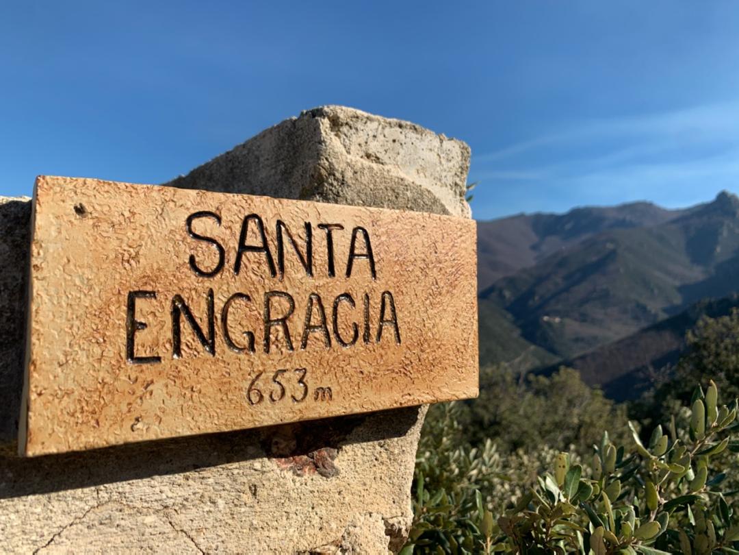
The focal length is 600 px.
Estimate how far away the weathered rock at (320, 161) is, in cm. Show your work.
Opposite edges: (169, 183), (471, 214)
Real size ≈ 24.9 cm
Apparent size = √((471 − 169)² + (214 − 183)²) = 304 px
Depth = focal length × real size / apparent size = 600 × 24.9 / 304 = 49.1 cm
